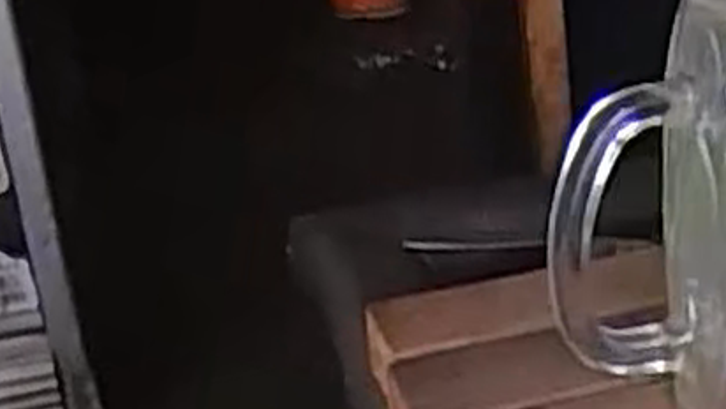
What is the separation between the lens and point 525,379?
423 millimetres

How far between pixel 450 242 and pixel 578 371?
199mm

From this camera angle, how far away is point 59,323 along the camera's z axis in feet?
3.636

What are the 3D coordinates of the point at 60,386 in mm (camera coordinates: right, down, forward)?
(-254, 153, 1119)

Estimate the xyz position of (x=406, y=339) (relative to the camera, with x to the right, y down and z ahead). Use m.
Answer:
(0.015, 0.047, 0.465)

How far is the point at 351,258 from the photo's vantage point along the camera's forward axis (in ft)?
2.038

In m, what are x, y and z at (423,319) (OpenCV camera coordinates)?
(0.022, 0.041, 0.474)

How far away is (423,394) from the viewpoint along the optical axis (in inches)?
16.85

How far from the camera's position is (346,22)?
2732mm

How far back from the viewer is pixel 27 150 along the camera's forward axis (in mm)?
1060

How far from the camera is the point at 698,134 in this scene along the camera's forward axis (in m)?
0.341

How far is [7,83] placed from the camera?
1.026m

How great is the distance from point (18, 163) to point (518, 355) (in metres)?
0.703

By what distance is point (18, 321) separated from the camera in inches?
43.22
